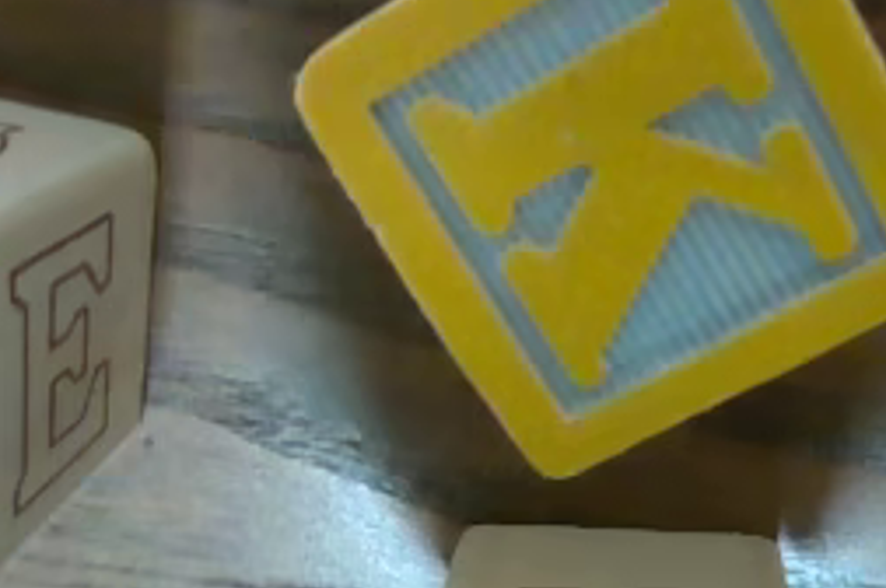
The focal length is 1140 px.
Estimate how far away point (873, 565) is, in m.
0.108
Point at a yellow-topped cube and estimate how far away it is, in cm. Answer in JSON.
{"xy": [611, 124], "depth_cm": 6.4}
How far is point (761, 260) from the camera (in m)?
0.066
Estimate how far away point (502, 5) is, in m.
0.062
